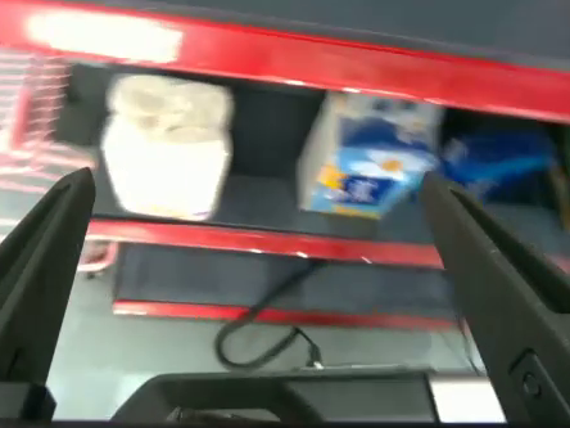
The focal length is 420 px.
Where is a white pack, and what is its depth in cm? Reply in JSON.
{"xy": [167, 145], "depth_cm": 57.2}
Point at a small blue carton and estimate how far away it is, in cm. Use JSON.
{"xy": [367, 152], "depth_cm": 55.2}
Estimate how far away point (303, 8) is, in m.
0.325
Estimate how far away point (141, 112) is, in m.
0.589
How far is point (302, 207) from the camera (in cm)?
72.1
